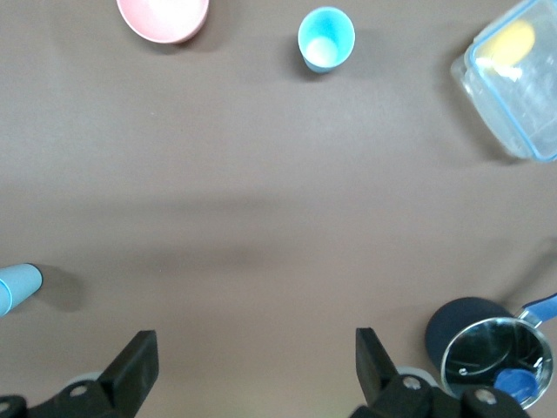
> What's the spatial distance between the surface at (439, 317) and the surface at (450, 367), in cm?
7.9 centimetres
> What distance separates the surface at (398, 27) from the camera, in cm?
51.7 centimetres
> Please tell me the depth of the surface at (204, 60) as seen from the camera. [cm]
54.1 centimetres
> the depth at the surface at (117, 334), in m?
0.638 metres
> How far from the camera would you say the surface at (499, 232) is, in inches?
22.3 inches
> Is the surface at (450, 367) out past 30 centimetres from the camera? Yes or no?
yes
